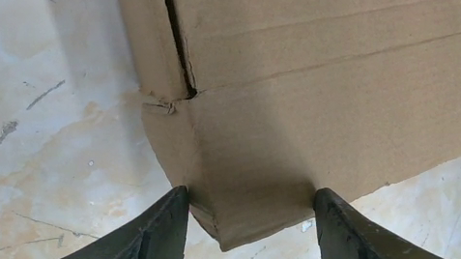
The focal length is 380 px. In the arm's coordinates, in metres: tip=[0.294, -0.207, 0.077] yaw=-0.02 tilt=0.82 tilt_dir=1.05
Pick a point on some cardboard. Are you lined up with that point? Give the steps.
Cardboard: pixel (340, 54)
Spot straight below the gripper: (256, 198)
Offset right in the image ≈ 0.032 m
Offset up in the image ≈ 0.056 m
Image right, in the arm's axes = (cos(yaw), sin(yaw)) = (cos(-0.02), sin(-0.02)) = (1.000, -0.020)
Image up, in the arm's axes = (-sin(yaw), cos(yaw)) = (0.020, 1.000)
Move = offset right · image right + offset up · image up = 0.032 · (1.000, -0.020) + 0.056 · (0.020, 1.000) = (0.033, 0.055) m
Goal = tip + move = (0.294, -0.207) + (0.033, 0.055) = (0.327, -0.152) m
Length of the move = √(0.033² + 0.055²) = 0.064 m
Lined up (within 0.02 m)? 0.064 ≥ 0.02, so no
